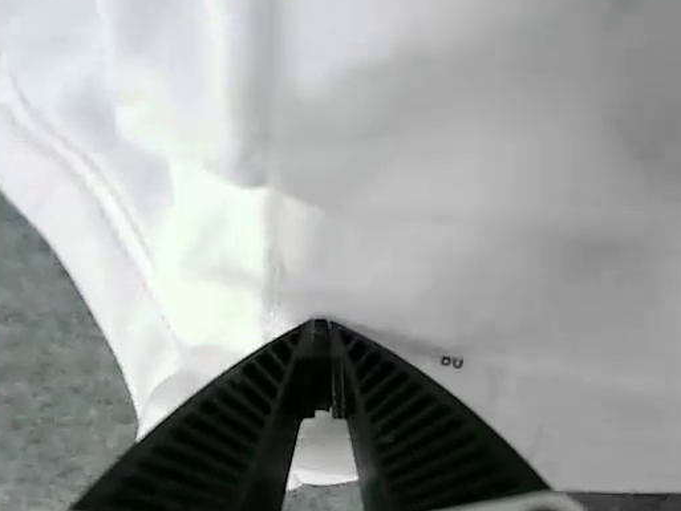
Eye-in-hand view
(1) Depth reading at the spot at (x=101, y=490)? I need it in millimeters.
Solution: 85 millimetres
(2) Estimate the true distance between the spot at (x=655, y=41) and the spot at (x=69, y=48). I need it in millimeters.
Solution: 95 millimetres
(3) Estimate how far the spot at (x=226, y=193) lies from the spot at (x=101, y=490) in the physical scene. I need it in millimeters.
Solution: 53 millimetres
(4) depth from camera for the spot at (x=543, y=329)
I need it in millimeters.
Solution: 131 millimetres
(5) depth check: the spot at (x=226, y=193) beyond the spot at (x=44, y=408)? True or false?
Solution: false
